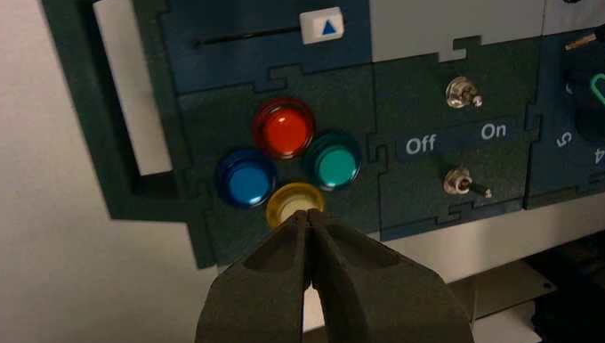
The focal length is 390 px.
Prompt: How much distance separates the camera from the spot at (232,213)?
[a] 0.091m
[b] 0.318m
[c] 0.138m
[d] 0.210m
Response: d

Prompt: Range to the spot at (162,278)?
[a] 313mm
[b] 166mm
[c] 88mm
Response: a

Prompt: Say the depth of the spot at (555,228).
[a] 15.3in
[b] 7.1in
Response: a

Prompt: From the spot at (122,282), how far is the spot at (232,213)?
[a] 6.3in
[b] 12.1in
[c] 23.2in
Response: a

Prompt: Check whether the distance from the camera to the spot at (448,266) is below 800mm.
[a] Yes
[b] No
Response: a

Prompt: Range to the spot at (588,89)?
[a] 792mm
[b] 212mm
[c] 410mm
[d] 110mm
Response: b

